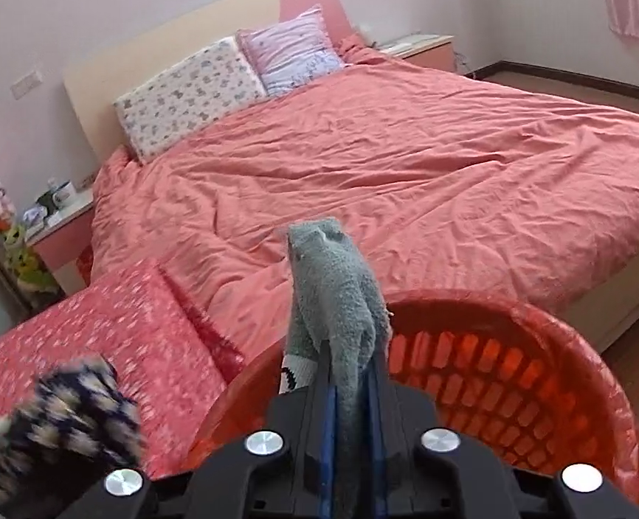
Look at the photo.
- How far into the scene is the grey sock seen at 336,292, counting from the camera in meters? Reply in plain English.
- Roughly 0.11 m.
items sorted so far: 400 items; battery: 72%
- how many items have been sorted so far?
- 400 items
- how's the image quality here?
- bright enough, but a bit soft and blurry
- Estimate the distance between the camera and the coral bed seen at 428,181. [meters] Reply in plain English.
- About 0.95 m.
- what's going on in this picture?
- a black gripper is holding up a grey piece of fabric, maybe a sock, over a red plastic basket beside a bed with pinkish-red bedding.
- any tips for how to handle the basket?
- grab it by the rim and keep it level so nothing inside tips out.
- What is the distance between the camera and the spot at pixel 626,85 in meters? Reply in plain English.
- Somewhere near 1.89 m.
